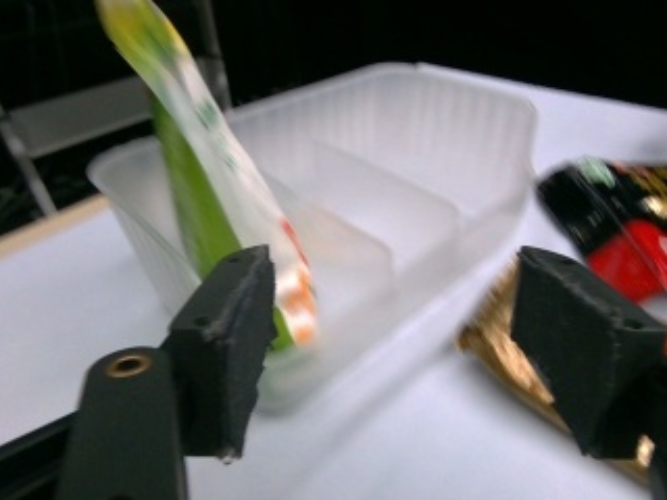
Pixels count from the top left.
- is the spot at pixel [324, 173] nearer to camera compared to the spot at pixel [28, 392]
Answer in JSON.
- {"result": false}
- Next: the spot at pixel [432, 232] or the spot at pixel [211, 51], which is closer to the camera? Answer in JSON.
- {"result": "spot at pixel [432, 232]"}
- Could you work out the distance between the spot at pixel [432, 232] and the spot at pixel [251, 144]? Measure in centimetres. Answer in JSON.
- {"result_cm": 12.5}
